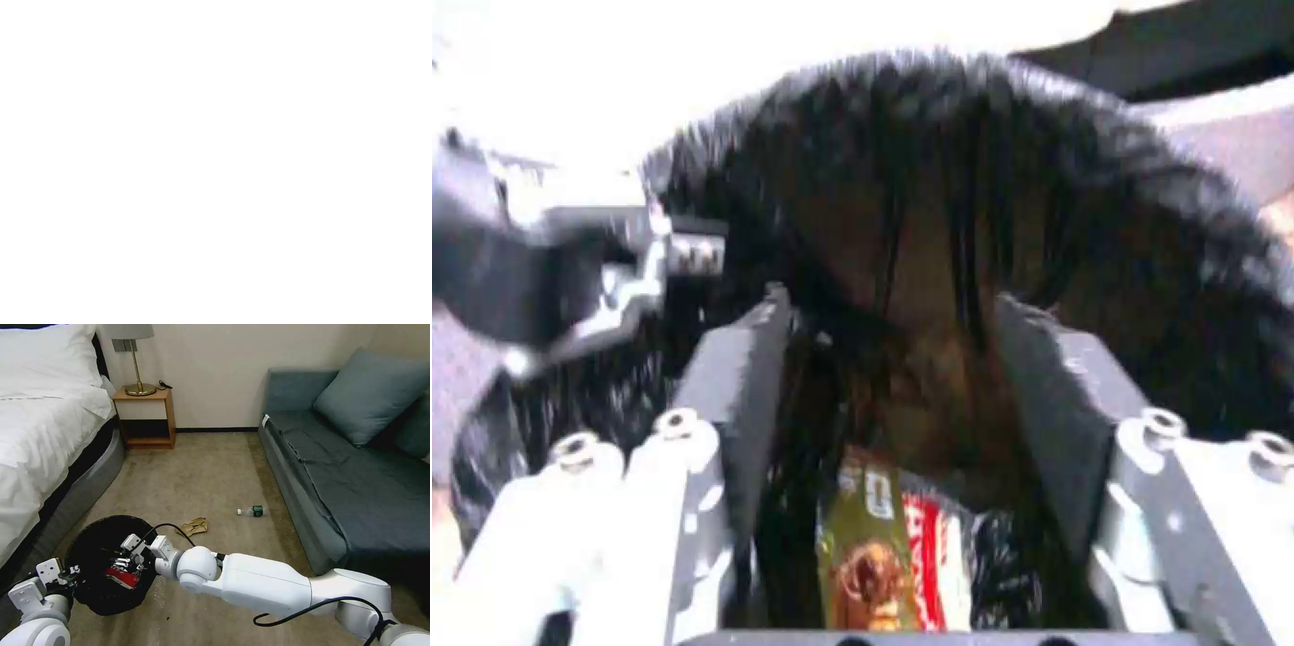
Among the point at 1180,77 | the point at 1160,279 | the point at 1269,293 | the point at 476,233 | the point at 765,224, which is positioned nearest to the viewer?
the point at 476,233

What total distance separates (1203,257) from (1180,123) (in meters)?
0.74

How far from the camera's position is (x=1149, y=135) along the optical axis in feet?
0.54

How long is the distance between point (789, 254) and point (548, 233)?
104 millimetres

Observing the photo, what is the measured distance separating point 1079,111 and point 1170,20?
0.69 m

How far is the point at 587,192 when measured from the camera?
14.0 centimetres

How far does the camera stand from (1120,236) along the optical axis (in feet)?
0.59

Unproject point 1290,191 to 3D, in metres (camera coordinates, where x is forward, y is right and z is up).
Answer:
(0.937, 0.857, 0.198)

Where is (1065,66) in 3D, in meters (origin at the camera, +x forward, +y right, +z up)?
(0.662, 0.287, 0.272)

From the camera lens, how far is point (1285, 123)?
2.655 ft

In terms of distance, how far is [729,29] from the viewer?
0.42 meters

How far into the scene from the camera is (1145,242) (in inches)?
6.81

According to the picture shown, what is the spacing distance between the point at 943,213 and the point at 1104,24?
1.842 feet

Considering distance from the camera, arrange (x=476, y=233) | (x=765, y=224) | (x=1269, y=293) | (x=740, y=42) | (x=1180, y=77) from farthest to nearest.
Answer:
(x=1180, y=77) → (x=740, y=42) → (x=765, y=224) → (x=1269, y=293) → (x=476, y=233)

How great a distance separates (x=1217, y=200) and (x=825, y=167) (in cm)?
14.5

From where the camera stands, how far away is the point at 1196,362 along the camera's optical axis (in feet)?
0.55

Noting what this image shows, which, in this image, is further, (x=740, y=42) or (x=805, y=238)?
(x=740, y=42)

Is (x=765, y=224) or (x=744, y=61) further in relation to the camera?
(x=744, y=61)

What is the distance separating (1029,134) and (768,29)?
327 mm

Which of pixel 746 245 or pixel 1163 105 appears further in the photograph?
pixel 1163 105

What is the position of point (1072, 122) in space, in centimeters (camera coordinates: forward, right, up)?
(17.6, 7.9, 5.7)

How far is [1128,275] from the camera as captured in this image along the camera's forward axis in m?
0.18

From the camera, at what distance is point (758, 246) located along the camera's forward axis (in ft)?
0.69
